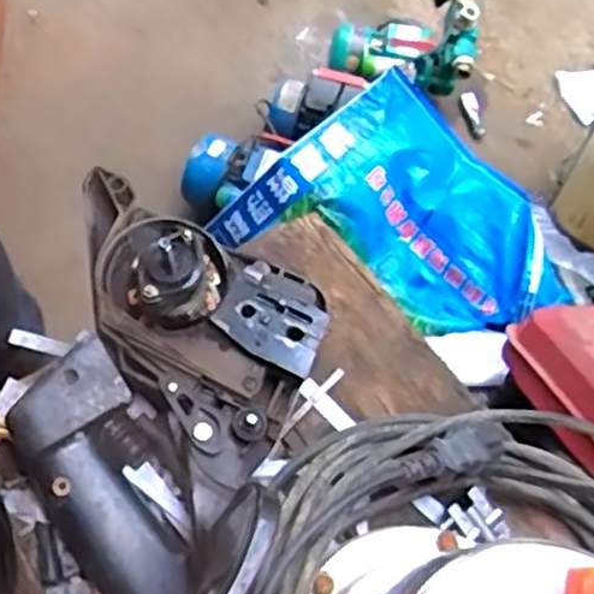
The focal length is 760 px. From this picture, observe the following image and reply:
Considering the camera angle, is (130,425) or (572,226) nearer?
(130,425)

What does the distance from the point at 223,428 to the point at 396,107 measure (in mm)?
927

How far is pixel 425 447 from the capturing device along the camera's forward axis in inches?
17.12

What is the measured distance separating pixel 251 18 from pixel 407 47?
1.395 feet

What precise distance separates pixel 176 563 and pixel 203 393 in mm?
89

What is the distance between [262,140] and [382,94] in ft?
0.751

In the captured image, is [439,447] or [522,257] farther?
[522,257]

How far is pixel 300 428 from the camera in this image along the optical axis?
464 millimetres

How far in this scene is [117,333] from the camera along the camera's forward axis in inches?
17.46

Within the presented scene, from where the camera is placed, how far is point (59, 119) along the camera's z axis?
156.6 centimetres

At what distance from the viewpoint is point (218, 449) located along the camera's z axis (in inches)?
16.73

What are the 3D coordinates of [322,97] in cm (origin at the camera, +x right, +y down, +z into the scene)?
(4.7, -36.8, 137.4)

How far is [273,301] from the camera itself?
0.467 meters

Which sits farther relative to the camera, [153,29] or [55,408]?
[153,29]

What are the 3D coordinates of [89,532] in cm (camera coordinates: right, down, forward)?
(-11.0, 12.3, 40.8)

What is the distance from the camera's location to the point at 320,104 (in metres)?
1.381

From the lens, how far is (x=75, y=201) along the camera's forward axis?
4.990 ft

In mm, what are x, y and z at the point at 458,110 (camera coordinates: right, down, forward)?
(333, -391, 1570)

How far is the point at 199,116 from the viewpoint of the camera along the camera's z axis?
1.558 meters

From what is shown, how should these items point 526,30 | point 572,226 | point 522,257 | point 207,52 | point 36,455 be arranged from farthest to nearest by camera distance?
point 526,30, point 207,52, point 572,226, point 522,257, point 36,455

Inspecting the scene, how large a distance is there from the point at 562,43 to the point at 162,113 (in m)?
0.989

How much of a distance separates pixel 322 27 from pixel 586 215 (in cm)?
72.0

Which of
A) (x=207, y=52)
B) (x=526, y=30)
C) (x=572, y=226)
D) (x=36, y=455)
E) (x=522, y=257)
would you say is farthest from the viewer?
(x=526, y=30)
